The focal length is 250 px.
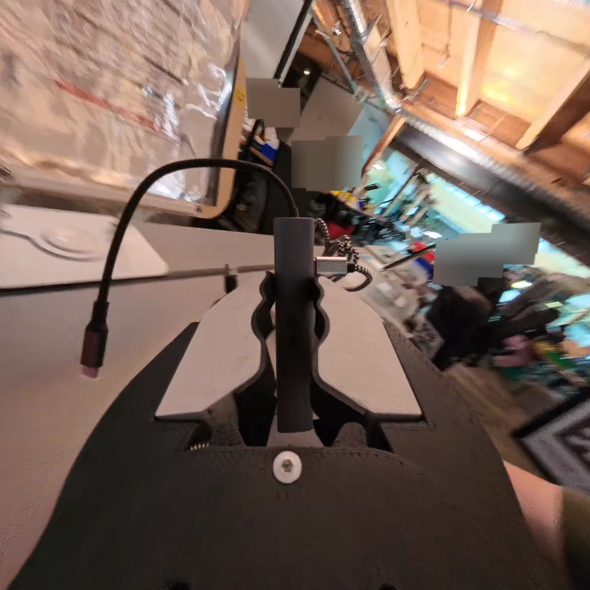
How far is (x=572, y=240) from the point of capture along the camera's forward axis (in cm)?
468.1

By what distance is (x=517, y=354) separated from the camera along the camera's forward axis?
3.765 metres

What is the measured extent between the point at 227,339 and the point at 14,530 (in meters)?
0.224

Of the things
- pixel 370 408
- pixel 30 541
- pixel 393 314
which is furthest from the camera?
pixel 393 314

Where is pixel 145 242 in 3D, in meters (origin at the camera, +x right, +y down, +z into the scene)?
(-0.278, -0.097, 0.460)

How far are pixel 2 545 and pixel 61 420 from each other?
3.08 inches

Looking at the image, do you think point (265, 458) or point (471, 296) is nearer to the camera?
point (265, 458)

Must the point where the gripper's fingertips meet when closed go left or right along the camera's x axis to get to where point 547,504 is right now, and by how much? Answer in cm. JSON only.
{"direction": "right", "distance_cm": 31.1}

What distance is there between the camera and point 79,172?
0.248m

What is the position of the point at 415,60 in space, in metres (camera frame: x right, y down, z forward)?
(2.244, -4.370, 4.605)

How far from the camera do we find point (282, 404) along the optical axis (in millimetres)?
141

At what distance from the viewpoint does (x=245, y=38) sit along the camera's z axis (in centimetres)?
405.7

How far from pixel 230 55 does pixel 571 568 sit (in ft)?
2.392

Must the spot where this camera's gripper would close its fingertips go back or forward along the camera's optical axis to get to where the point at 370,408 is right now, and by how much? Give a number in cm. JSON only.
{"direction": "back", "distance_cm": 7.9}

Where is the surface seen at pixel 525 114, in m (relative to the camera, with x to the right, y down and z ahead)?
(4.025, -3.161, 4.326)

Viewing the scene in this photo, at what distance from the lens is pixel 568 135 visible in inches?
156.00

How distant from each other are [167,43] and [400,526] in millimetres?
419

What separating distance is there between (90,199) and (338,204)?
453.1 cm

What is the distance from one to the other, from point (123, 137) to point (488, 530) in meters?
0.381

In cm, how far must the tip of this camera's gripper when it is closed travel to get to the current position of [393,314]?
106.6

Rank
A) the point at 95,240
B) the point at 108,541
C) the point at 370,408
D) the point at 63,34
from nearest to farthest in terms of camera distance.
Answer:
the point at 108,541
the point at 370,408
the point at 63,34
the point at 95,240

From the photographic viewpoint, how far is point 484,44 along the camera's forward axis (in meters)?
3.302

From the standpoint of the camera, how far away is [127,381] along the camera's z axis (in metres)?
0.268

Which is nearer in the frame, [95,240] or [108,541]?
[108,541]

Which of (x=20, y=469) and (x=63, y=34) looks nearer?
(x=20, y=469)

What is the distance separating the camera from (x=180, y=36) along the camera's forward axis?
0.276 meters

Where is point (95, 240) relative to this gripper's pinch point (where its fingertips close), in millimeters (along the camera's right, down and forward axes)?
(-307, -75, 238)
